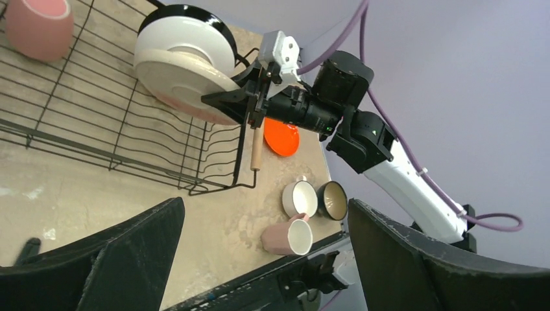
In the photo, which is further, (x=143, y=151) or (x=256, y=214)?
(x=256, y=214)

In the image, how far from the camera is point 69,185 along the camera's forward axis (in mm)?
472

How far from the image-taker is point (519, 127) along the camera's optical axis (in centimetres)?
65.6

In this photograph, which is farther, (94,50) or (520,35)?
(520,35)

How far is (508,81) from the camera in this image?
2.191 feet

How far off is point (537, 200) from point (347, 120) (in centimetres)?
58.3

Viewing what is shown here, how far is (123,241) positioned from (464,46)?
2.932 feet

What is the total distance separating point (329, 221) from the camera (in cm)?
91.7

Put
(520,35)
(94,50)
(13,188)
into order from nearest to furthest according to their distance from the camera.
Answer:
(13,188)
(94,50)
(520,35)

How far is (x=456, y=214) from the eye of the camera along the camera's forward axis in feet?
1.438

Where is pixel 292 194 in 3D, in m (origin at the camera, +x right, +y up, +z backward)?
(0.037, -0.104, -0.766)

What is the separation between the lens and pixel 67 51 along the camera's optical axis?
522 mm

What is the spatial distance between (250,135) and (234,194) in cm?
18.0

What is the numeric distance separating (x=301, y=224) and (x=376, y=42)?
2.085 ft

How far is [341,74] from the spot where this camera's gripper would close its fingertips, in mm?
259

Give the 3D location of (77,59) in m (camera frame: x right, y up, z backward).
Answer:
(-0.385, 0.185, -0.530)

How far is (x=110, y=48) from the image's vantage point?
579mm

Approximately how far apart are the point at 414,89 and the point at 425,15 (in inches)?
8.12

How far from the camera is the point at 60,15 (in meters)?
0.415

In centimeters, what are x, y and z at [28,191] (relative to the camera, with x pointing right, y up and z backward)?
(-39.3, -5.5, -43.5)

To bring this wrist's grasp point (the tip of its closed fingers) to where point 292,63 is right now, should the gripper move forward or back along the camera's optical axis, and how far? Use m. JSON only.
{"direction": "forward", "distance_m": 0.182}

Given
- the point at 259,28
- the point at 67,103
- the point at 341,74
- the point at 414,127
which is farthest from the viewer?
the point at 259,28

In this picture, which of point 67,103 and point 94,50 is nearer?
point 67,103

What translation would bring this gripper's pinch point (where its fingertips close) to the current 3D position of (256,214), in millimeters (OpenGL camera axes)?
(-50, -125, -579)

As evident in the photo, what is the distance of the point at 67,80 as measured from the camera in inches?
20.07

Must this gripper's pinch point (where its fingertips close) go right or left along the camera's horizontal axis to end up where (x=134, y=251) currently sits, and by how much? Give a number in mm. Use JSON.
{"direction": "left", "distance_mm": 42}

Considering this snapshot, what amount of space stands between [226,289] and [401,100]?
716mm
